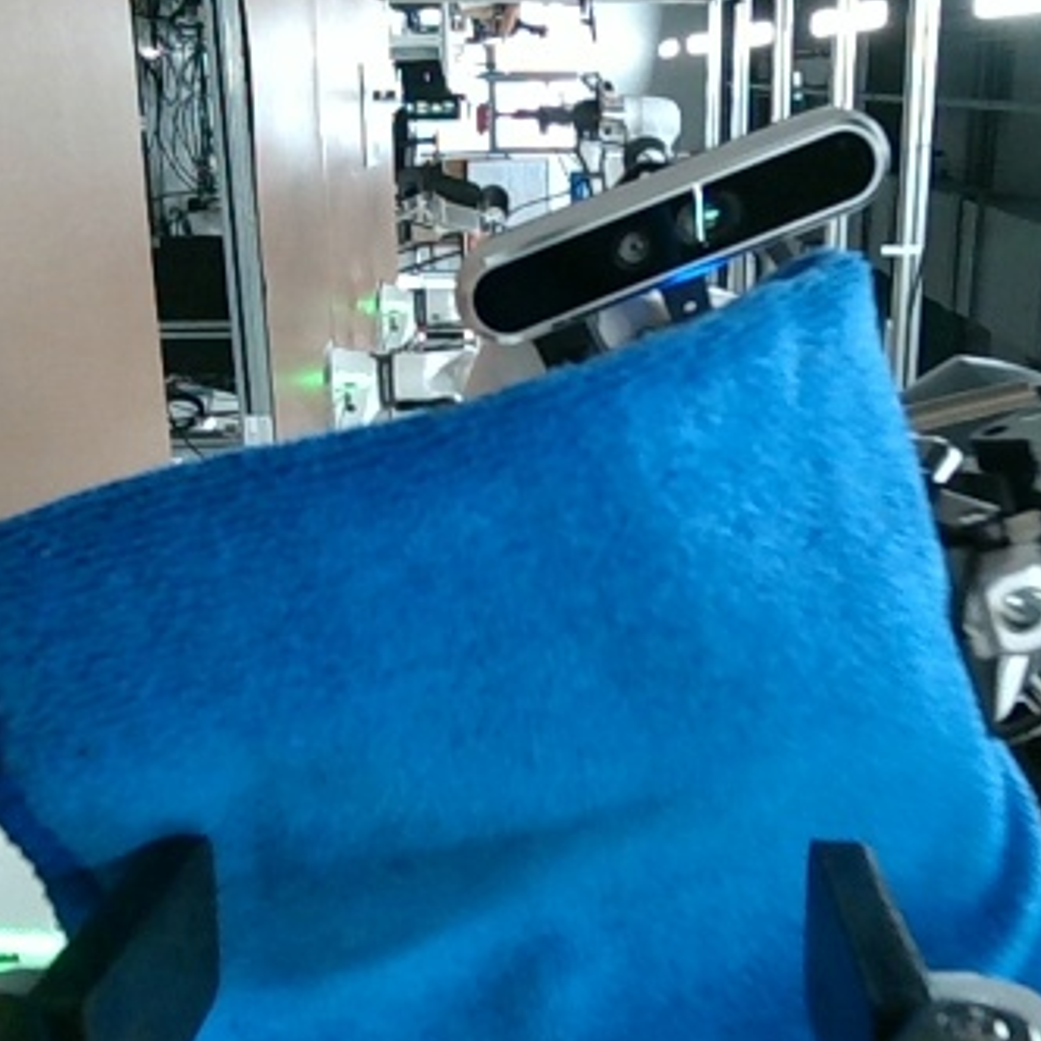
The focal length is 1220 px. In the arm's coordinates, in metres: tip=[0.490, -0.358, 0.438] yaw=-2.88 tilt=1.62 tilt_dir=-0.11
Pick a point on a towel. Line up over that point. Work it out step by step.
Towel: pixel (512, 741)
Going straight down, the gripper lands at: (510, 930)
Error right in the picture ~ -0.010 m
Error up in the picture ~ -0.025 m, after correcting for the viewing angle (in raw pixels, the point is above the landing spot)
Picture right, in the arm's axes = (cos(yaw), sin(yaw)) = (cos(-2.88), sin(-2.88)) = (-0.966, -0.259)
Picture up, in the arm's axes = (-sin(yaw), cos(yaw)) = (0.259, -0.966)
Move = error right * picture right + error up * picture up = -0.010 * (-0.966, -0.259) + (-0.025) * (0.259, -0.966) = (0.003, 0.027) m
Goal = tip + move = (0.490, -0.358) + (0.003, 0.027) = (0.493, -0.331) m
Distance to move = sqrt(0.003**2 + 0.027**2) = 0.027 m
Lined up already (within 0.02 m)? 0.027 >= 0.02, so no
